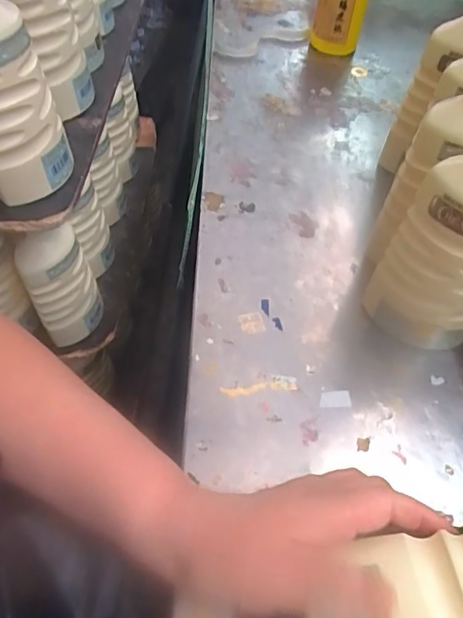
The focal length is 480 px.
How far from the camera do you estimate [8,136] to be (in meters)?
0.44

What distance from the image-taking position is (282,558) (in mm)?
244

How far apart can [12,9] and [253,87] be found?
1.195 ft

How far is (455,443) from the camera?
1.326ft

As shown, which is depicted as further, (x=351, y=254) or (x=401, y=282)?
(x=351, y=254)

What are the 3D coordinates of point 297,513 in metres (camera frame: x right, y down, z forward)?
(0.035, 0.105, 0.260)

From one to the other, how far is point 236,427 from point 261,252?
7.63 inches

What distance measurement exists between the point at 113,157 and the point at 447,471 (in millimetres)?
667

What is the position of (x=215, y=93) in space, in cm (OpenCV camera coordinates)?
(-2.2, -30.7, 65.9)

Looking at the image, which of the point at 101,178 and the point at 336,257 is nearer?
the point at 336,257

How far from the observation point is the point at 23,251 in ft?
1.90

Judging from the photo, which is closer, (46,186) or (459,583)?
(459,583)

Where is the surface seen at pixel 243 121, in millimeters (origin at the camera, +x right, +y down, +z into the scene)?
(16, -259, 640)

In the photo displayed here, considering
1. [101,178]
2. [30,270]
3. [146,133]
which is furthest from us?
[146,133]

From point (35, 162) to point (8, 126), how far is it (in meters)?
0.05

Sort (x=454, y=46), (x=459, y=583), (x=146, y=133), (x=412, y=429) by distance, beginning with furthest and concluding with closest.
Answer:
(x=146, y=133) > (x=454, y=46) > (x=412, y=429) > (x=459, y=583)

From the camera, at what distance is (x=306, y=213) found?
1.798 feet

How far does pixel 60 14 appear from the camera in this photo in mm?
507

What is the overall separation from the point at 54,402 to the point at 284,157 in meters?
0.42

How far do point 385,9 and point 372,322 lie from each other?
63.4 cm

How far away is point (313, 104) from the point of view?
672 millimetres

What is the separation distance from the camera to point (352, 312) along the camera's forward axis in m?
0.47

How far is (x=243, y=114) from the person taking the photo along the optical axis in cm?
64.9
